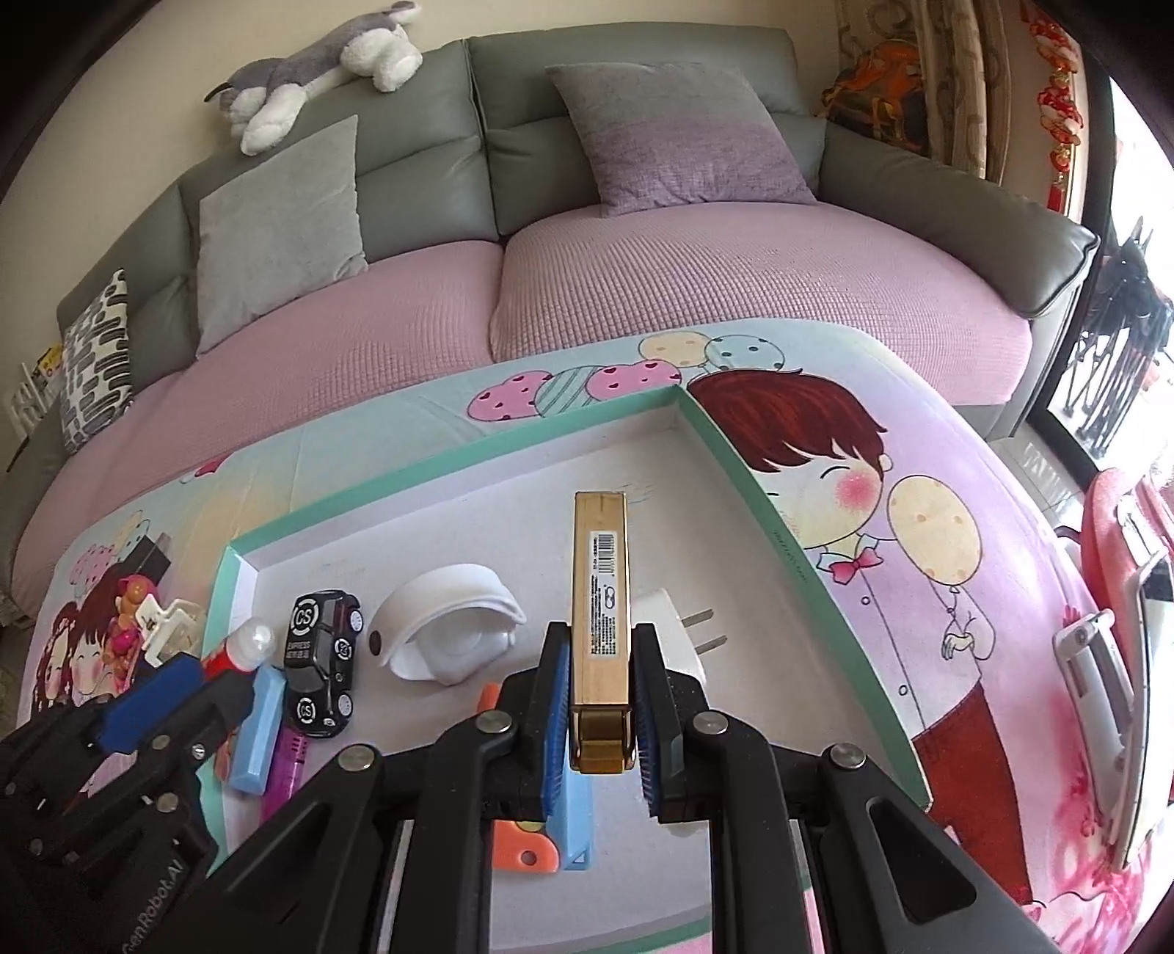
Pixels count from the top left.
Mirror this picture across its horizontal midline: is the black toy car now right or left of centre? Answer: Left
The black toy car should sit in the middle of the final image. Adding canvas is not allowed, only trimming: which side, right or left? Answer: Right
